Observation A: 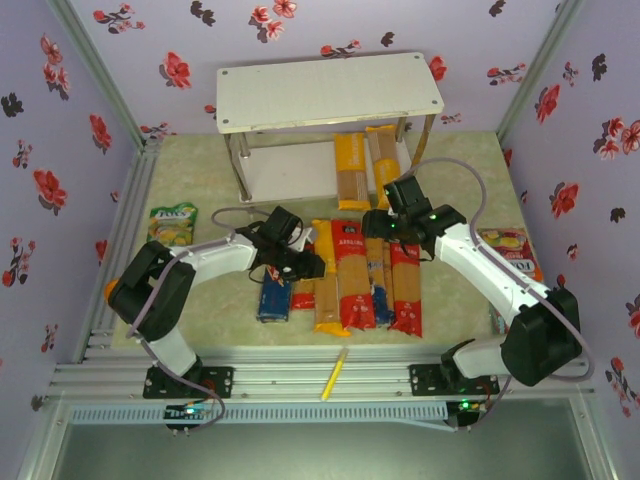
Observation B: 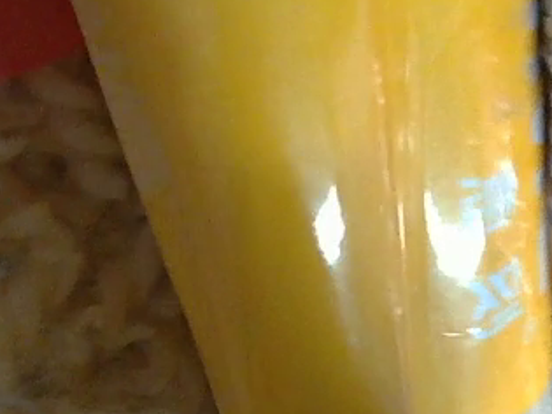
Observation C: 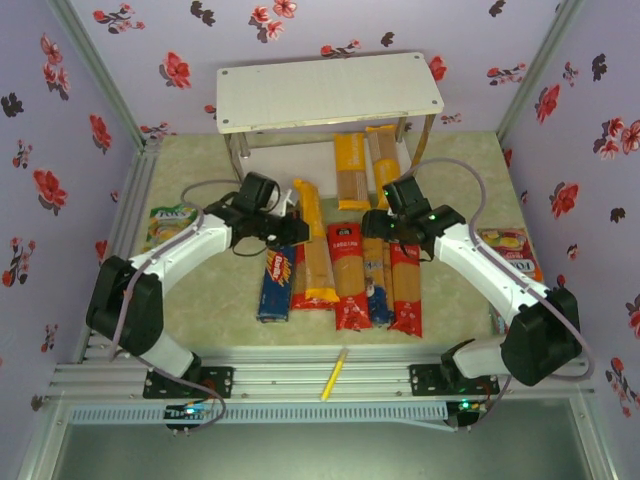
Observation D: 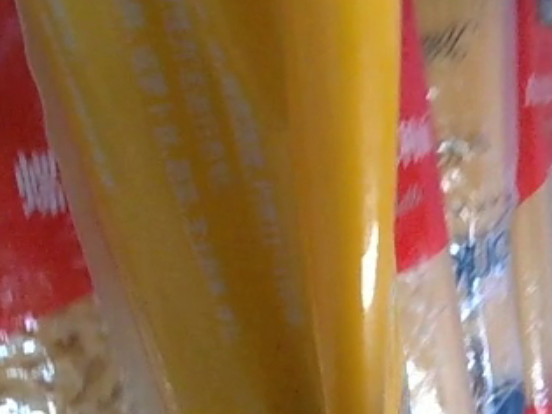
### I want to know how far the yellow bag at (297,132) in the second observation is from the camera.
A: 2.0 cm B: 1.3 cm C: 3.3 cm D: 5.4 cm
D

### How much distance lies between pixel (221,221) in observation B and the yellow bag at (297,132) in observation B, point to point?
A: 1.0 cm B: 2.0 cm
A

